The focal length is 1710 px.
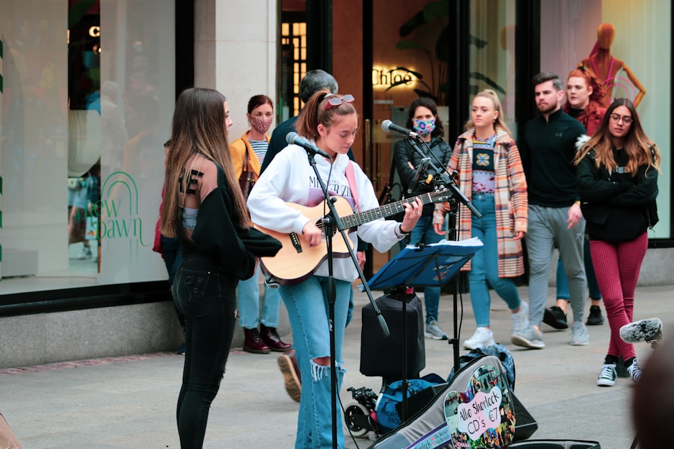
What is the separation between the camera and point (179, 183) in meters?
7.56

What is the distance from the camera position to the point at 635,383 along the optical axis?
92.0 inches

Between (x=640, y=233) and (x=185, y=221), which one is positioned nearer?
(x=185, y=221)

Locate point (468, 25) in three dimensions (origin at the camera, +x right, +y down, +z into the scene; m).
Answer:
(1.64, -2.50, 21.39)

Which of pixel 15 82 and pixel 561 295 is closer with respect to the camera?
pixel 15 82

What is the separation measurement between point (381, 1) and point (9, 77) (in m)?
9.44

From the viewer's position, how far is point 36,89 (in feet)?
45.6

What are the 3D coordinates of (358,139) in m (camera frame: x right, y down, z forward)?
(0.27, -1.08, 21.77)

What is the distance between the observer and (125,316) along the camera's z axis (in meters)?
14.2

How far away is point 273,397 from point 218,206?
14.3ft

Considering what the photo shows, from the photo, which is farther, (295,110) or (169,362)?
(295,110)

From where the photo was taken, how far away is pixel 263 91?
1508cm

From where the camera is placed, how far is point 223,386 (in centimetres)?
1225

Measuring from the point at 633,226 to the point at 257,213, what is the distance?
4.72 m

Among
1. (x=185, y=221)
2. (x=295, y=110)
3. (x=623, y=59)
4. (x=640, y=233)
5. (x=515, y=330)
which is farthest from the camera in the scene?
(x=623, y=59)

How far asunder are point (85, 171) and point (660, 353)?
12.5m

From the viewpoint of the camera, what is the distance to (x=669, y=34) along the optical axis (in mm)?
24079

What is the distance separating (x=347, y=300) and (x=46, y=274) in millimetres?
6055

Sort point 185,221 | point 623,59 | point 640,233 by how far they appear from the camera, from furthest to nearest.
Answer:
point 623,59, point 640,233, point 185,221

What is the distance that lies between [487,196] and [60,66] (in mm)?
3712

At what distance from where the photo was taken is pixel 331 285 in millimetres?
7501

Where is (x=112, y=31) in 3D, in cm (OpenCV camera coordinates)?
(-192, -165, 1461)

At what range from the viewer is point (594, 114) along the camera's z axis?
20.0 metres
